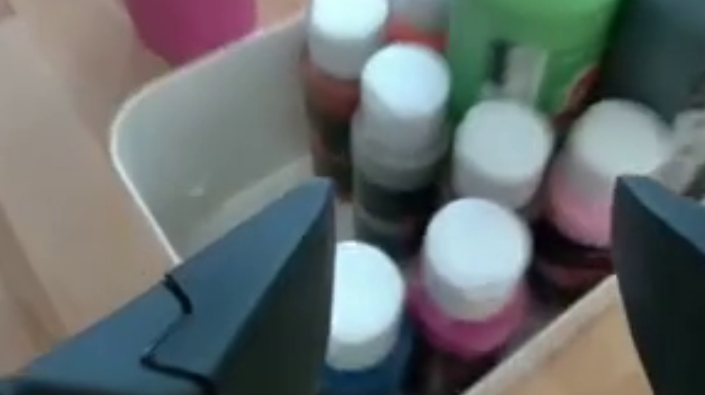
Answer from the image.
Which would the camera see as farther away: the white cap at (477, 234) or the white tray? Use a full sentence.
=> Out of the white cap at (477, 234) and the white tray, the one further from the camera is the white tray.
how wide the white cap at (477, 234) is? No need to be exact. Use a full sentence.
=> The true width of the white cap at (477, 234) is 3cm.
